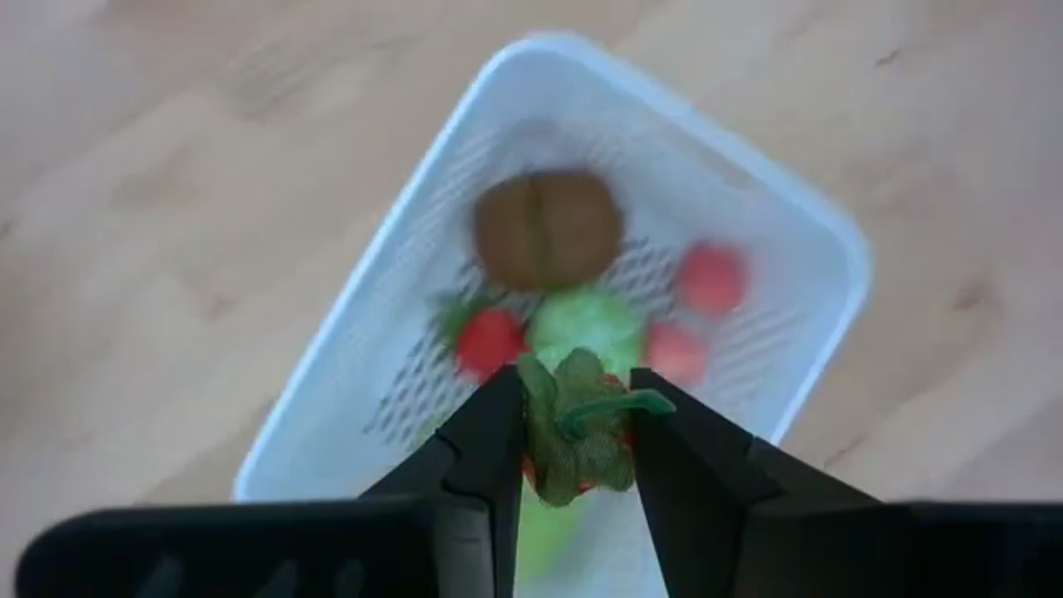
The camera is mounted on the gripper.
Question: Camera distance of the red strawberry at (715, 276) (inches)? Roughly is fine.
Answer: 10 in

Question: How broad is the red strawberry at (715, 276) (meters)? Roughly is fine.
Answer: 0.03 m

